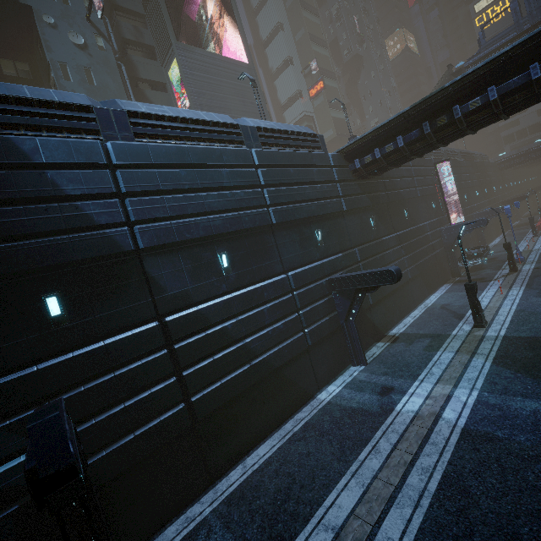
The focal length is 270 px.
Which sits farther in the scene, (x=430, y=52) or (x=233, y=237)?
(x=430, y=52)

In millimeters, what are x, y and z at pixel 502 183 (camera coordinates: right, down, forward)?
(43909, -16556, 51188)

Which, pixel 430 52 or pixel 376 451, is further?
pixel 430 52

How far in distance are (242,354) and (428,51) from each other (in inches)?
4162

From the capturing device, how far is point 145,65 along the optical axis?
976 inches

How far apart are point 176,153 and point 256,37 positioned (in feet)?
189

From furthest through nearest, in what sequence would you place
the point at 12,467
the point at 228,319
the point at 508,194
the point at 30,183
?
the point at 508,194 → the point at 228,319 → the point at 30,183 → the point at 12,467

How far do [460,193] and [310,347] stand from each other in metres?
31.7

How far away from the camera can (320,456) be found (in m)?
9.06

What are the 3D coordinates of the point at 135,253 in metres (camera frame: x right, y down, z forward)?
(-4.39, -0.56, 8.81)

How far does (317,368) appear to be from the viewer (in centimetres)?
1320

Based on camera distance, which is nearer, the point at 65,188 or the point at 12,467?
the point at 12,467

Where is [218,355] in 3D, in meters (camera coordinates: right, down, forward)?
(-1.90, 3.11, 9.89)

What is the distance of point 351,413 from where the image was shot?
10.8m

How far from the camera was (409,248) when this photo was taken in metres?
21.2

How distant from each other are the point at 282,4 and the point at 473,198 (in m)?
47.3

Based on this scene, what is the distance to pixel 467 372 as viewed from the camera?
1124 centimetres

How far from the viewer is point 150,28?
25.4m

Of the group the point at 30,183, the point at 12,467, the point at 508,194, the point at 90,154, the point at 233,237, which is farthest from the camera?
the point at 508,194

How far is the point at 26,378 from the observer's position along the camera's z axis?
6.62 meters

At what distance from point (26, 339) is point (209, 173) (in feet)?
25.6

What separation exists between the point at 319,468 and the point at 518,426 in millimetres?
6037

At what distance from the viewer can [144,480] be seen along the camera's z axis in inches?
316
